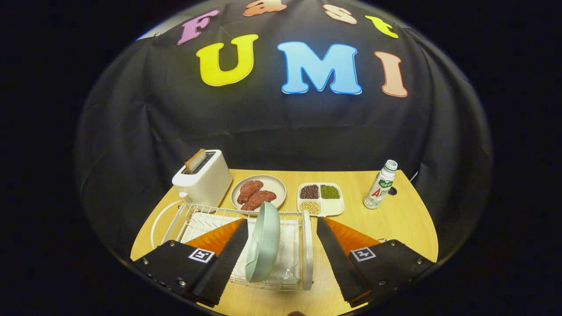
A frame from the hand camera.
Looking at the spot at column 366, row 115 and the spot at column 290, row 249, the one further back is the spot at column 366, row 115.
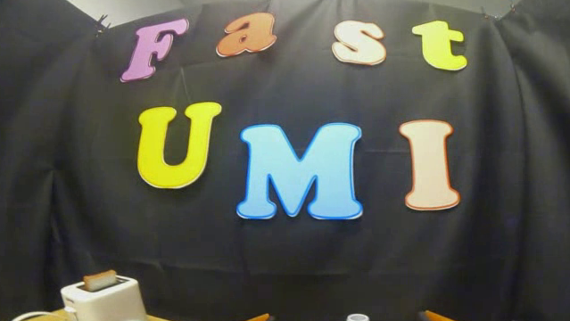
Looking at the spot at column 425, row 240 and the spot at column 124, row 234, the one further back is the spot at column 124, row 234.
